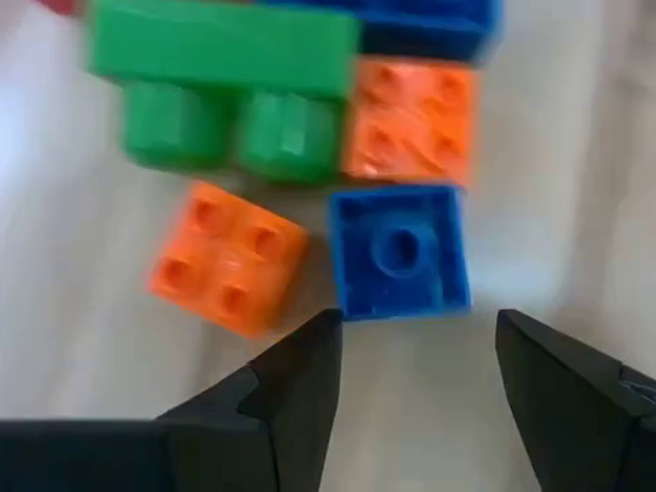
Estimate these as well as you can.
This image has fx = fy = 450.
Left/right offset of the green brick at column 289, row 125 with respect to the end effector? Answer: Left 32 mm.
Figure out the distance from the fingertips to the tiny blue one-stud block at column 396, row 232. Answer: 24 mm.
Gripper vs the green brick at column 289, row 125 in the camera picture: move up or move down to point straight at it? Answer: Up.
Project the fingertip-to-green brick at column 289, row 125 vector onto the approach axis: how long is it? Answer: 15 mm.
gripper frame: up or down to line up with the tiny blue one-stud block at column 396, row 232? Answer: Up.
